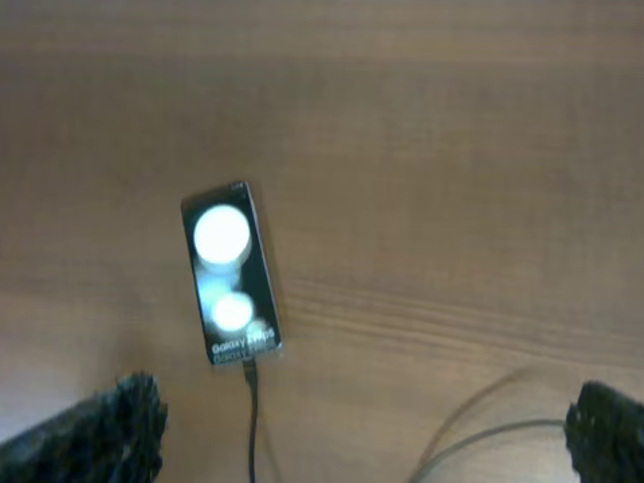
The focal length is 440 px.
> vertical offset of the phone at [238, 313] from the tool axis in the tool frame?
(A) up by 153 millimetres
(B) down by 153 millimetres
(B) down by 153 millimetres
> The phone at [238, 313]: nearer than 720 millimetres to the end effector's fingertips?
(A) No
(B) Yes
(B) Yes
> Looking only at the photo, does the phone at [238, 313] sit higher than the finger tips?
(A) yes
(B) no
(A) yes
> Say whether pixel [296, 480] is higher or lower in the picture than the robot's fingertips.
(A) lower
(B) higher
(A) lower
